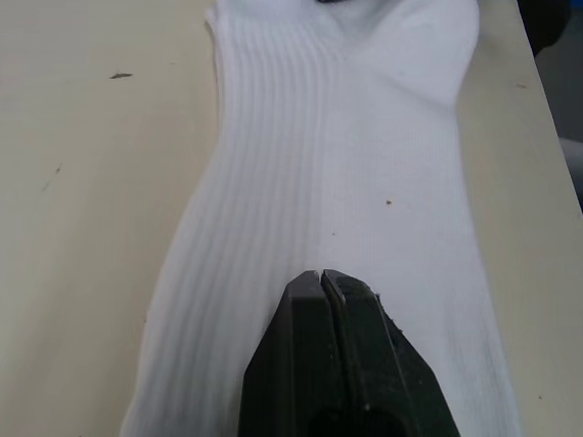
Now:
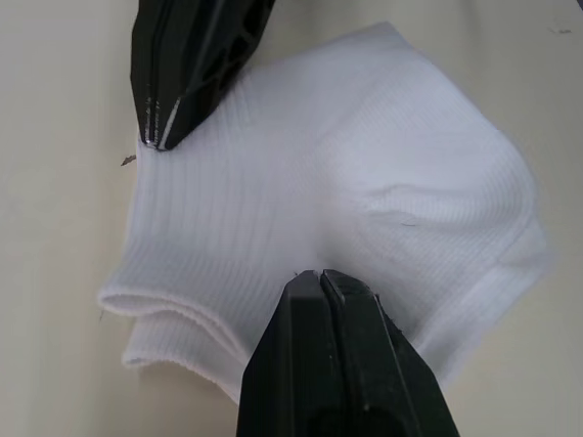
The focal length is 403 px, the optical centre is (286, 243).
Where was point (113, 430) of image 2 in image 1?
[116, 349]
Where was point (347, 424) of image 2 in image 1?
on the gripper
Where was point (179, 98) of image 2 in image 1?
moved
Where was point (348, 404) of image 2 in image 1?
on the gripper
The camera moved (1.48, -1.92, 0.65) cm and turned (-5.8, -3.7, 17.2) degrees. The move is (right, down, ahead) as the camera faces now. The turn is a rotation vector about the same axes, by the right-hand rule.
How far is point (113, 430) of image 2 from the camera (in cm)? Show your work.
Same point in image 1: (116, 349)
Lens distortion: small
Without the rotation = (116, 349) rotated by (5.8, 3.7, -17.2) degrees = (180, 344)
Parallax in y = 344 - 430 = -86 px
Pixels from centre = 344 - 243 = 101 px
Depth = (focal length · move down - pixels from centre · move ahead) / parallax = (403 · (-1.92) - 101 · 0.65) / (-86) = (-773.76 - 65.65) / (-86) = -839.41 / (-86) = 9.8 cm
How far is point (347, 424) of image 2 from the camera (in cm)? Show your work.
Same point in image 1: it moves with the camera, so can't triangulate
Depth by eye ≈ 5.6 cm
